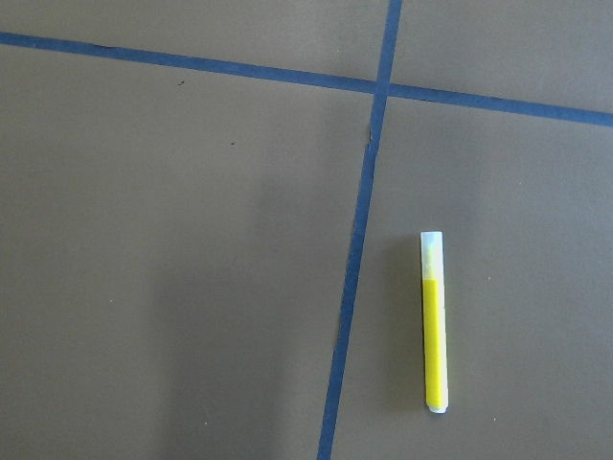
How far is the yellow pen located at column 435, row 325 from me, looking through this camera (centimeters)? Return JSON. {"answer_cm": 32.8}
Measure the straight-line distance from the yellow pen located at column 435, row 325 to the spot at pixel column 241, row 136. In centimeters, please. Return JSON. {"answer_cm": 20.8}
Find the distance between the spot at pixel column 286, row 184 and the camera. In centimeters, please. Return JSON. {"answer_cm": 35.0}
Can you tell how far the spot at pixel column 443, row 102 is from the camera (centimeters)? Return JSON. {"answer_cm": 34.6}
